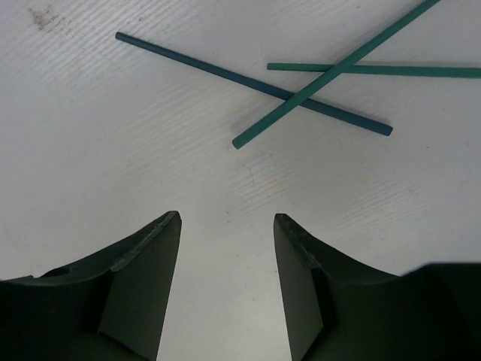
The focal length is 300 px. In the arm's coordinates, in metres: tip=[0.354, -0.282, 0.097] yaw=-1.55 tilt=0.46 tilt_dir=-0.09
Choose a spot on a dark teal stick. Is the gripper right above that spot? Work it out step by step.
Dark teal stick: pixel (351, 59)
Where the gripper would land: (224, 167)
Error right in the image ≈ 0.079 m
Error up in the image ≈ 0.074 m
Image right, in the arm's axes = (cos(yaw), sin(yaw)) = (cos(-1.55), sin(-1.55)) = (0.021, -1.000)
Image up, in the arm's axes = (-sin(yaw), cos(yaw)) = (1.000, 0.021)
Move = error right · image right + error up · image up = 0.079 · (0.021, -1.000) + 0.074 · (1.000, 0.021) = (0.076, -0.077) m
Goal = tip + move = (0.354, -0.282) + (0.076, -0.077) = (0.430, -0.359) m
Distance to move = √(0.076² + (-0.077)²) = 0.108 m
Lined up (within 0.02 m)? 0.108 ≥ 0.02, so no
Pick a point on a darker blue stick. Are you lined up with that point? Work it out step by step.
Darker blue stick: pixel (323, 108)
Where the gripper would land: (224, 167)
Error right in the image ≈ 0.066 m
Error up in the image ≈ 0.045 m
Image right, in the arm's axes = (cos(yaw), sin(yaw)) = (cos(-1.55), sin(-1.55)) = (0.021, -1.000)
Image up, in the arm's axes = (-sin(yaw), cos(yaw)) = (1.000, 0.021)
Move = error right · image right + error up · image up = 0.066 · (0.021, -1.000) + 0.045 · (1.000, 0.021) = (0.046, -0.065) m
Goal = tip + move = (0.354, -0.282) + (0.046, -0.065) = (0.400, -0.347) m
Distance to move = √(0.046² + (-0.065)²) = 0.080 m
Lined up (within 0.02 m)? 0.080 ≥ 0.02, so no
